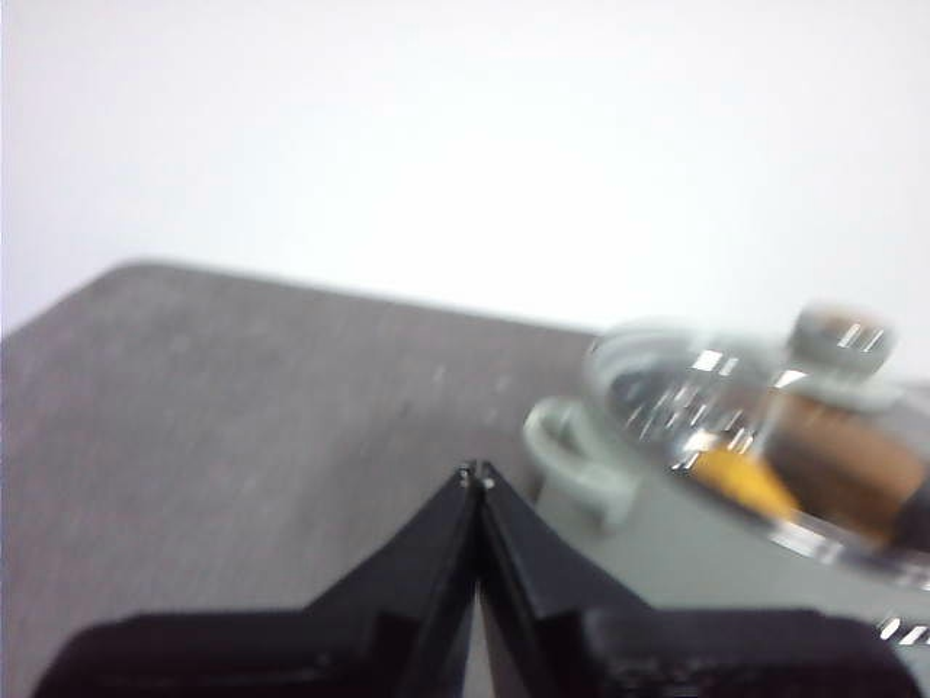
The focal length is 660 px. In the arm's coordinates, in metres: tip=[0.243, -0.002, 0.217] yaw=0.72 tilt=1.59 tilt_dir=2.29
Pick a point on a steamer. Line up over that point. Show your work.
Steamer: at (682, 525)
Spot straight below the gripper: below the image
Gap right in the image ≈ 0.104 m
Gap up in the image ≈ 0.123 m
Image right, in the arm's axes = (cos(yaw), sin(yaw)) = (cos(0.72), sin(0.72)) = (0.752, 0.659)
Image up, in the arm's axes = (-sin(yaw), cos(yaw)) = (-0.659, 0.752)
Move = gap right * image right + gap up * image up = 0.104 * (0.752, 0.659) + 0.123 * (-0.659, 0.752) = (-0.003, 0.161) m
Goal = tip + move = (0.243, -0.002) + (-0.003, 0.161) = (0.240, 0.159) m
Distance to move = sqrt((-0.003)^2 + 0.161^2) = 0.161 m
Already lined up (within 0.02 m)? 0.161 >= 0.02, so no
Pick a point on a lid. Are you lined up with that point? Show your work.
Lid: at (728, 399)
Spot straight below the gripper: below the image
Gap right in the image ≈ 0.188 m
Gap up in the image ≈ 0.292 m
Image right, in the arm's axes = (cos(yaw), sin(yaw)) = (cos(0.72), sin(0.72)) = (0.752, 0.659)
Image up, in the arm's axes = (-sin(yaw), cos(yaw)) = (-0.659, 0.752)
Move = gap right * image right + gap up * image up = 0.188 * (0.752, 0.659) + 0.292 * (-0.659, 0.752) = (-0.051, 0.343) m
Goal = tip + move = (0.243, -0.002) + (-0.051, 0.343) = (0.192, 0.341) m
Distance to move = sqrt((-0.051)^2 + 0.343^2) = 0.347 m
Lined up (within 0.02 m)? 0.347 >= 0.02, so no
